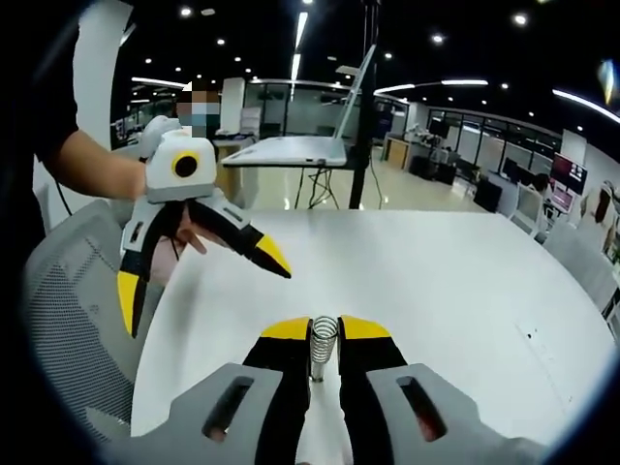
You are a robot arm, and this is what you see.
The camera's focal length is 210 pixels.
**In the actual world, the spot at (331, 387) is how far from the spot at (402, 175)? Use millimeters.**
Straight line: 4829 millimeters.

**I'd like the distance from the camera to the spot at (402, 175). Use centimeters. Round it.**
Close to 436 centimeters.

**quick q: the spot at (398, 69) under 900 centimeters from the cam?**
Yes

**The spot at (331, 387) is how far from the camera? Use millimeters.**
164 millimeters or so.

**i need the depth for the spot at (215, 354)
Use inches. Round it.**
Maybe 7 inches.

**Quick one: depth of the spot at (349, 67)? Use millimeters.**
Somewhere near 3915 millimeters.

